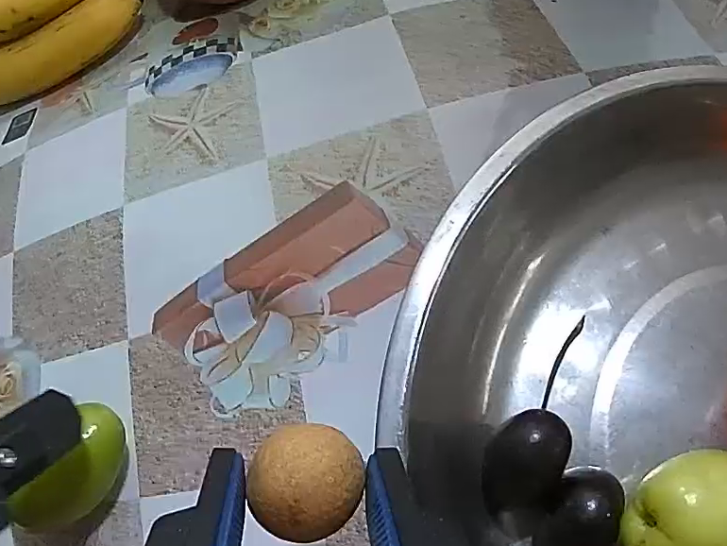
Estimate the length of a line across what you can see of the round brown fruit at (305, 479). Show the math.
Physical size ≈ 2.6 cm
Edge pixels: (303, 544), (308, 423)
Size in the image = sqrt((308 - 303)^2 + (544 - 423)^2) = 121 px
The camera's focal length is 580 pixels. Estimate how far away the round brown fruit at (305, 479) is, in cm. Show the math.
Distance = focal length * physical size / size in the image = 580 * 2.6 / 121 = 12.5 cm
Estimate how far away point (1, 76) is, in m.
0.288
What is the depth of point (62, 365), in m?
0.228
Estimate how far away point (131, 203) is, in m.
0.242
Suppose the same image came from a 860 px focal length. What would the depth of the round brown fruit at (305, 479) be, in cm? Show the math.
Distance = focal length * physical size / size in the image = 860 * 2.6 / 121 = 18.5 cm
